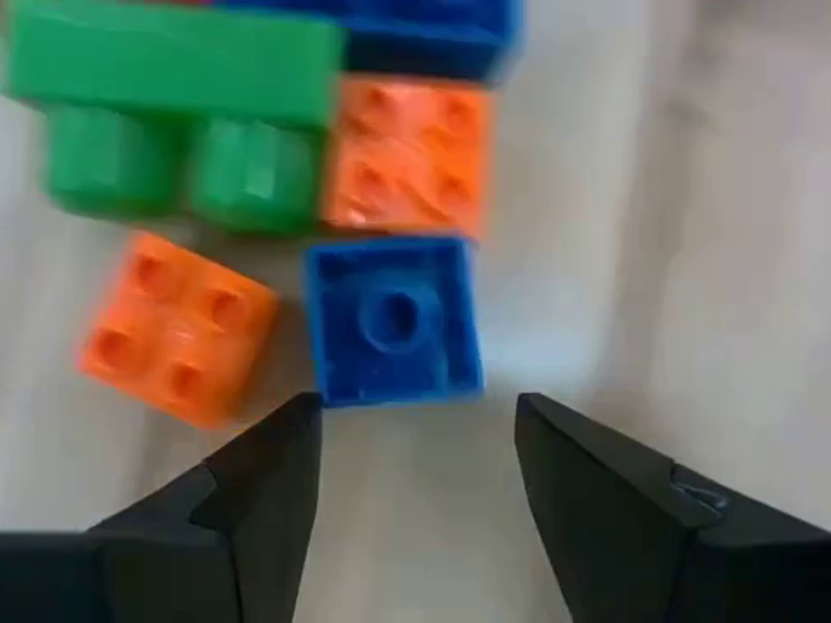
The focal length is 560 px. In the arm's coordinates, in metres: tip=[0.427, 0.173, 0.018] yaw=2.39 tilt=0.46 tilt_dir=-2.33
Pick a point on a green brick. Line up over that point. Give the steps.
Green brick: pixel (255, 161)
Going straight down, the gripper lands at: (421, 414)
Gap right in the picture ≈ -0.032 m
Gap up in the picture ≈ 0.048 m
Picture right, in the arm's axes = (cos(yaw), sin(yaw)) = (cos(2.39), sin(2.39)) = (-0.731, 0.683)
Picture up, in the arm's axes = (-sin(yaw), cos(yaw)) = (-0.683, -0.731)
Move = gap right × picture right + gap up × picture up = -0.032 × (-0.731, 0.683) + 0.048 × (-0.683, -0.731) = (-0.009, -0.057) m
New position = tip + move = (0.427, 0.173) + (-0.009, -0.057) = (0.418, 0.116) m
Length of the move = √((-0.009)² + (-0.057)²) = 0.058 m
Lined up to begin with (within 0.02 m)? 0.058 ≥ 0.02, so no
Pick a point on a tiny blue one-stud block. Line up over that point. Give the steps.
Tiny blue one-stud block: pixel (390, 296)
Going straight down, the gripper lands at: (421, 414)
Gap right in the picture ≈ -0.006 m
Gap up in the picture ≈ 0.024 m
Picture right, in the arm's axes = (cos(yaw), sin(yaw)) = (cos(2.39), sin(2.39)) = (-0.731, 0.683)
Picture up, in the arm's axes = (-sin(yaw), cos(yaw)) = (-0.683, -0.731)
Move = gap right × picture right + gap up × picture up = -0.006 × (-0.731, 0.683) + 0.024 × (-0.683, -0.731) = (-0.012, -0.022) m
New position = tip + move = (0.427, 0.173) + (-0.012, -0.022) = (0.415, 0.151) m
Length of the move = √((-0.012)² + (-0.022)²) = 0.025 m
Lined up to begin with (within 0.02 m)? 0.025 ≥ 0.02, so no
